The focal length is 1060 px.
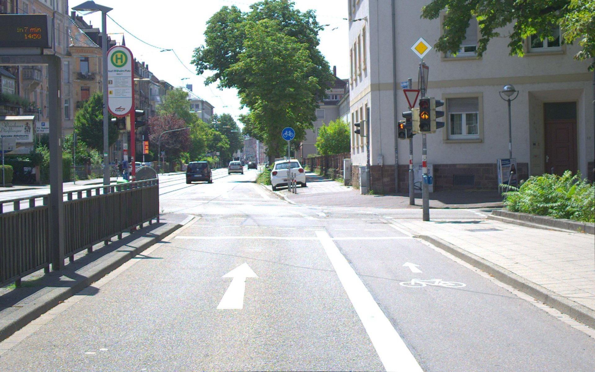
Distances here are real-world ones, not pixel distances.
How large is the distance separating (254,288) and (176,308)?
1.73 meters

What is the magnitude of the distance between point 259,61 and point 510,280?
57.0 meters

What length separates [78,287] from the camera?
40.0 feet

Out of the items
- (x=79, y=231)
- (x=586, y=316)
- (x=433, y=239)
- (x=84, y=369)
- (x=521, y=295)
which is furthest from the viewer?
(x=433, y=239)

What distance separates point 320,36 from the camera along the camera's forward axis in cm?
7935

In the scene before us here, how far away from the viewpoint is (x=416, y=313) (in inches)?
416

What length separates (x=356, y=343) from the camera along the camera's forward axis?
8.93 m

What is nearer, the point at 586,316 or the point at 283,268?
the point at 586,316

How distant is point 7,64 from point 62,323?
4.38m

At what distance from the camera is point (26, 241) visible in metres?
11.5

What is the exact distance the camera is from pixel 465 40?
107 ft

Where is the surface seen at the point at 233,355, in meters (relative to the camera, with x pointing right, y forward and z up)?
(-0.49, 8.39, -1.36)

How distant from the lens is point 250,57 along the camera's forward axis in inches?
3018

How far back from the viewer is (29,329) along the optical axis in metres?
9.38

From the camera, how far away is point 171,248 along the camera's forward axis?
18.6 m

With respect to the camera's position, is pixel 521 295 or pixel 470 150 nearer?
pixel 521 295

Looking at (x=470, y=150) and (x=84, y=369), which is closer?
(x=84, y=369)

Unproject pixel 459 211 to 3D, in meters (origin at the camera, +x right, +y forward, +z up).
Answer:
(4.56, 29.57, -0.82)

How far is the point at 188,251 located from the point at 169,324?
7904 mm

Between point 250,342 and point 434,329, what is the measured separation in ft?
5.80

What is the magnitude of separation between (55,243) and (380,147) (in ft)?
91.6

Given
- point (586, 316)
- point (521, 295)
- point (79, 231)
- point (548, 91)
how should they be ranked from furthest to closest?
1. point (548, 91)
2. point (79, 231)
3. point (521, 295)
4. point (586, 316)

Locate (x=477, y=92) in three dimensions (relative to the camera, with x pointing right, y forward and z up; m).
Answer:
(6.60, 38.61, 3.25)
